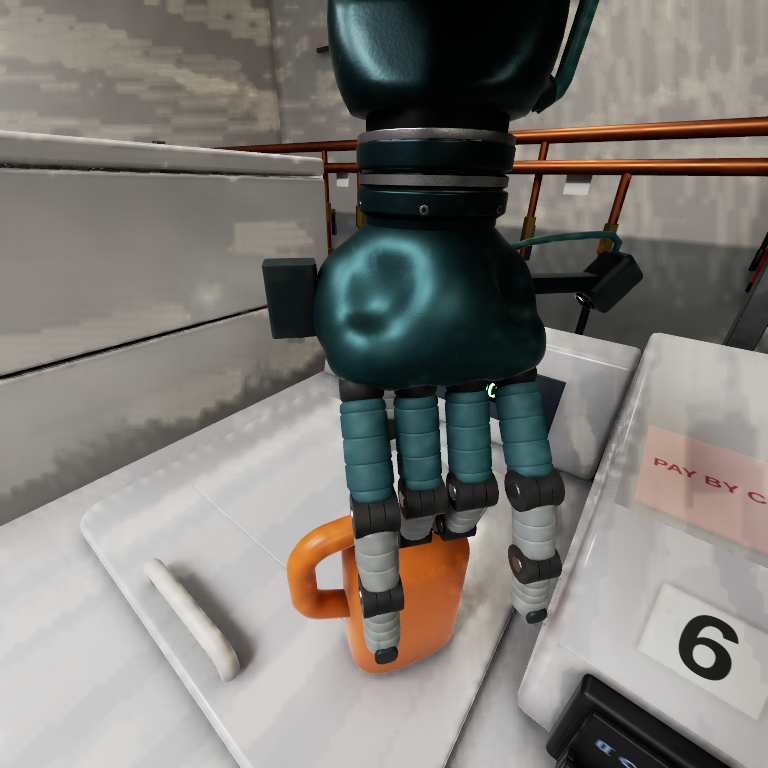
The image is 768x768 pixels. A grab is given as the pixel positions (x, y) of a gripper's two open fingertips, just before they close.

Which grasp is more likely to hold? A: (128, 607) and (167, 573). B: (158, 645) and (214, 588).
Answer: B

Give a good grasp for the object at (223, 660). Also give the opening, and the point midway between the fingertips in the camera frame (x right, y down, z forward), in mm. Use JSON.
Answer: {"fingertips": [[168, 637], [211, 601]], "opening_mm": 36, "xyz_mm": [-162, 196, 301]}

